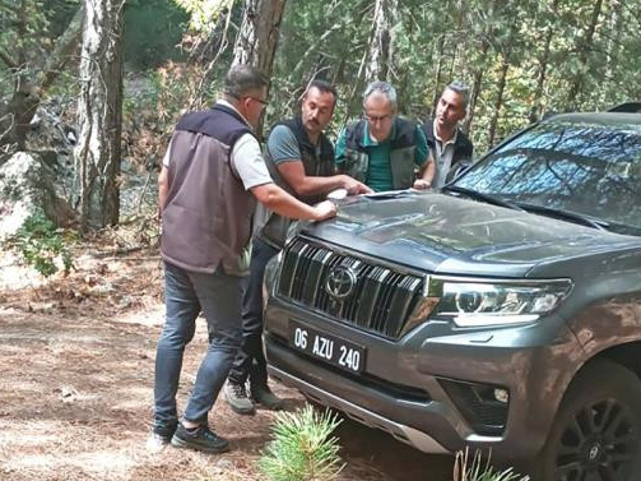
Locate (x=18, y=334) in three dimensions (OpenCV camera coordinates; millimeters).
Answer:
(-2402, 750, 7232)

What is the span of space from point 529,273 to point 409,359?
642 mm

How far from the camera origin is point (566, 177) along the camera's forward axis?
16.9 feet

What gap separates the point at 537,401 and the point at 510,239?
82 cm

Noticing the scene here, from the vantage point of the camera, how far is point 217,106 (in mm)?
4679

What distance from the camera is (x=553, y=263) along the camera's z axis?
4.03m

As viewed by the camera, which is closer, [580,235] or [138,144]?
[580,235]

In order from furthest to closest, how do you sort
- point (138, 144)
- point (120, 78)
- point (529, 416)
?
point (138, 144) > point (120, 78) > point (529, 416)

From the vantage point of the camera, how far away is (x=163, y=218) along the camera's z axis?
15.2ft

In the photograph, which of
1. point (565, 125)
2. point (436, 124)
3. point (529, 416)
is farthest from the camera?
point (436, 124)

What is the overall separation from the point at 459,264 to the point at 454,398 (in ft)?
1.93

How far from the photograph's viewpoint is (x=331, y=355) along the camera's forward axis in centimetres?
439

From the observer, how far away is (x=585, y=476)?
14.0 feet

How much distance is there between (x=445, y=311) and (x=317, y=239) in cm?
91

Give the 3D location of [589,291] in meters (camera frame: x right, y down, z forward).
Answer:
(1.19, 0.23, 4.05)

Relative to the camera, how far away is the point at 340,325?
4.38 metres

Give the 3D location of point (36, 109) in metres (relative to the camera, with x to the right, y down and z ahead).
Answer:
(-4.15, -1.92, 13.27)

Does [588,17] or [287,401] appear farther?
[588,17]

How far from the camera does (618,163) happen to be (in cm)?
507

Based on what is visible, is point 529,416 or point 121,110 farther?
point 121,110

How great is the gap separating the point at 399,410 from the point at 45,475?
1743mm

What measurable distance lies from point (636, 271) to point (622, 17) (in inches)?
589

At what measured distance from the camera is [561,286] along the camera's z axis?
13.2 ft
